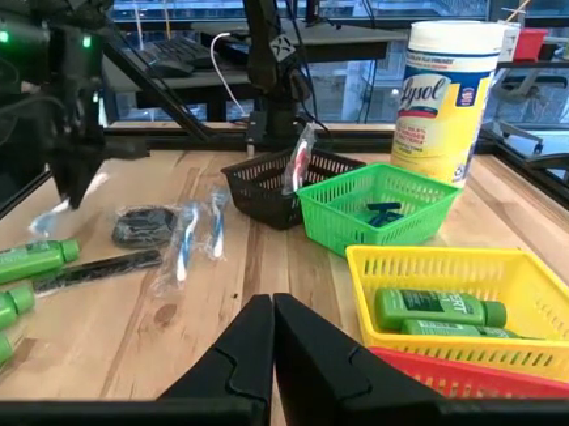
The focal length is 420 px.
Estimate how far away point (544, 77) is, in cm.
314.6
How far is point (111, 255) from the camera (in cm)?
46.1
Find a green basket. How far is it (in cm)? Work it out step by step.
Position in the image: (323, 208)
Opposite edges: (303, 218), (458, 194)
Span in the image = √((458 - 303)² + (218 - 194)²) = 157 px
Actual span ≈ 16.4 cm
Distance from the camera = focal length × actual span / span in the image = 420 × 16.4 / 157 = 43.9 cm
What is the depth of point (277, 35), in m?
0.648
